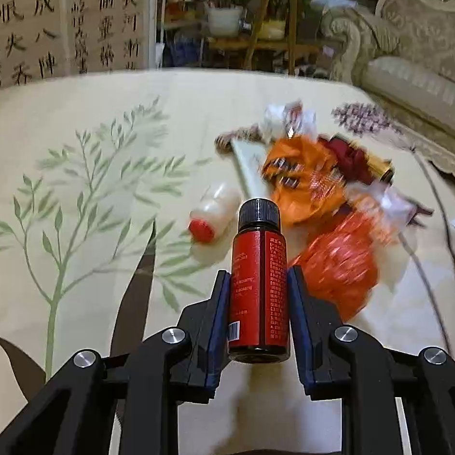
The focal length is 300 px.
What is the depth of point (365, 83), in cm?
146.8
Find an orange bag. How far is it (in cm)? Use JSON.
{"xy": [339, 266], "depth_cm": 14.5}
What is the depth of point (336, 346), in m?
0.073
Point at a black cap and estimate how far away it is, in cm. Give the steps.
Position in the image: (255, 211)
Opposite edges: (239, 214), (279, 214)
Size in the image = 279 - 239 = 40 px
Actual size: about 1.8 cm
Distance from the camera = focal length * actual size / size in the image = 300 * 1.8 / 40 = 13.5 cm
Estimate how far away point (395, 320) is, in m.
0.168
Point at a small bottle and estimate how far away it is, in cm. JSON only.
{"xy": [258, 323], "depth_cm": 9.6}
